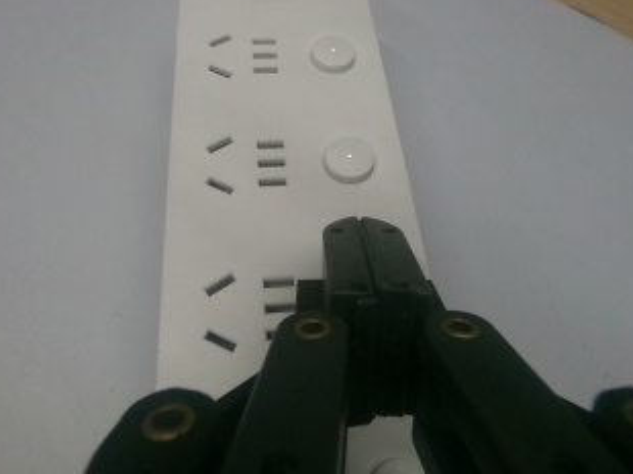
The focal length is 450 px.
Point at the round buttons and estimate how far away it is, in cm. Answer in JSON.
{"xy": [348, 160], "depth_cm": 12.5}
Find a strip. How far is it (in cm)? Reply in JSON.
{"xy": [276, 158], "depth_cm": 12.5}
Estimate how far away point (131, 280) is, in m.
0.138
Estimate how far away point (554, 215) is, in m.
0.162
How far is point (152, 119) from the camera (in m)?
0.167
